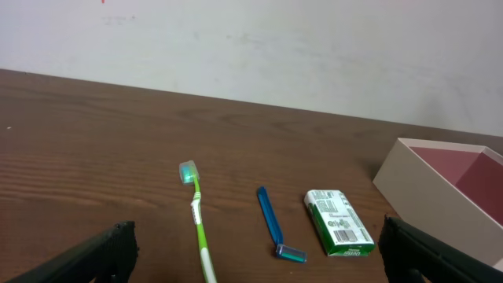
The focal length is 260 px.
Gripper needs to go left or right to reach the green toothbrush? left
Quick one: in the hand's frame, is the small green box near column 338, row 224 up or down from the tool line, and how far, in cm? down by 14.8 cm
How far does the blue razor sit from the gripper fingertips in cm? around 22.4 cm
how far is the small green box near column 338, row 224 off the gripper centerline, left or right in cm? right by 10.1 cm
